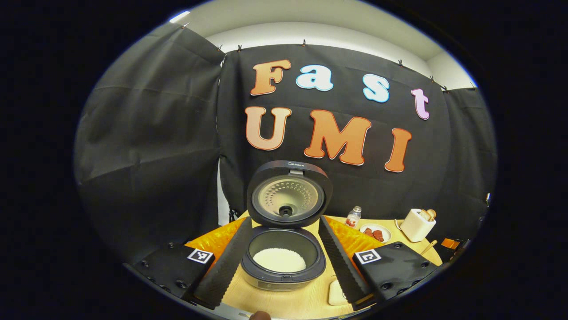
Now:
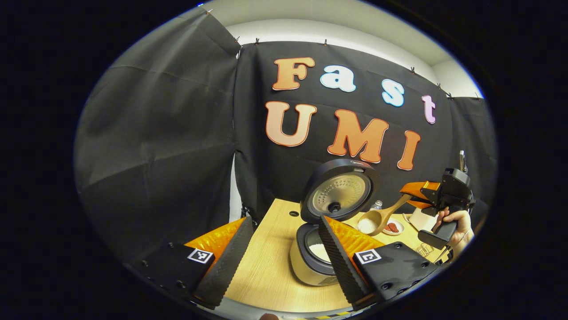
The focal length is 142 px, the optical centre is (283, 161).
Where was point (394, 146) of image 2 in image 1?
[379, 146]
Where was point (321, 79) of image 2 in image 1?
[296, 80]
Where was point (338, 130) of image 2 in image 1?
[314, 131]
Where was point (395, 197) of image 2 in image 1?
[384, 201]
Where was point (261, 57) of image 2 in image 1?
[242, 63]
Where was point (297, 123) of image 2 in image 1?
[274, 126]
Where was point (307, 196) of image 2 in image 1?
[249, 197]
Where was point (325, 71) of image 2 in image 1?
[301, 72]
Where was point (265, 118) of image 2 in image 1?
[245, 123]
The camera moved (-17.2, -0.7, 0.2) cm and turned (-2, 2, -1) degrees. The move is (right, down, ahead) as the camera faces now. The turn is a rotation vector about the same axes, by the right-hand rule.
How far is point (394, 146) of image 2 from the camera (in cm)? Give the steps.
In image 1: (379, 146)
Lens distortion: too large to triangulate
Depth ≈ 73.0 cm
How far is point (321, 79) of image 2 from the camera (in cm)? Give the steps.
In image 1: (296, 80)
Lens distortion: too large to triangulate
Depth ≈ 74.8 cm
